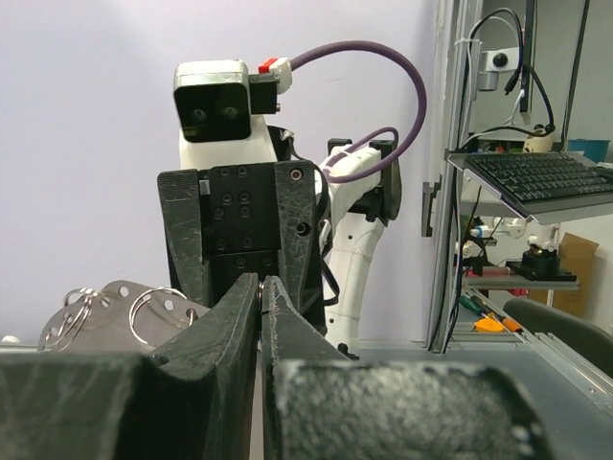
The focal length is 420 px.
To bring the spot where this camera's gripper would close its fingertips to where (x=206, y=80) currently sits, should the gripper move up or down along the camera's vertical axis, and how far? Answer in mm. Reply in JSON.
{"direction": "up", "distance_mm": 97}

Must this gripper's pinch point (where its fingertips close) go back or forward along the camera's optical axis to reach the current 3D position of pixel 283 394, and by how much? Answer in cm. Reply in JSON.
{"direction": "back", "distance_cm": 11.6}

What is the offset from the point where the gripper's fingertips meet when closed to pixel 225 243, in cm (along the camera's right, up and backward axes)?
(-3.0, 1.1, -8.7)

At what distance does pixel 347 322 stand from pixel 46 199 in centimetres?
67.9

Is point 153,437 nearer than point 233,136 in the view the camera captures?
Yes

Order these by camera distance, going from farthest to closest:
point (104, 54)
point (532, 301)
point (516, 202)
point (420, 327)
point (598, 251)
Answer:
1. point (598, 251)
2. point (532, 301)
3. point (420, 327)
4. point (104, 54)
5. point (516, 202)

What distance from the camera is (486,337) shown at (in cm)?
96.0

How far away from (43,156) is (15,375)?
3.089 feet

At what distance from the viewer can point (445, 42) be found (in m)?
0.77

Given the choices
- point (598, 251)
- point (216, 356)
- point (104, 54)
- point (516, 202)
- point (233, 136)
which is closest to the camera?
point (216, 356)

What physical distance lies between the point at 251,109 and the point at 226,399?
0.654ft

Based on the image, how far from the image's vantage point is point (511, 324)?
1051 mm

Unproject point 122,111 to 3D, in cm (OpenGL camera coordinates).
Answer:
(-36.4, 23.3, -79.2)

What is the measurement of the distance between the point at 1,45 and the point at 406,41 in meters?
0.78

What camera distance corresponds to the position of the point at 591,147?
126.65 inches

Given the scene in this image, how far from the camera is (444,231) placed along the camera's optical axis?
2.741 feet

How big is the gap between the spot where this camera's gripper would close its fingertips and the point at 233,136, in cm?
12.4

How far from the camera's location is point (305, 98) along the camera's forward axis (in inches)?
32.33

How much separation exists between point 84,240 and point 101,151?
19.2 cm

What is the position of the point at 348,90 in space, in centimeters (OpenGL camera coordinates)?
(8.0, 27.2, -82.2)

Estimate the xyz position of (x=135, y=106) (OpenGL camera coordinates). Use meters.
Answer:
(-0.336, 0.242, -0.792)

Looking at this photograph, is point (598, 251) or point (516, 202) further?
point (598, 251)

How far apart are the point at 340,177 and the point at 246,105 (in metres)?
0.25

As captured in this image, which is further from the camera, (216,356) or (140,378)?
(216,356)

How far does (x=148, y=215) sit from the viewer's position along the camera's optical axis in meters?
0.84

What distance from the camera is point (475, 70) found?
740 mm

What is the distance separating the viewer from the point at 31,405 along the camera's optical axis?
0.097ft
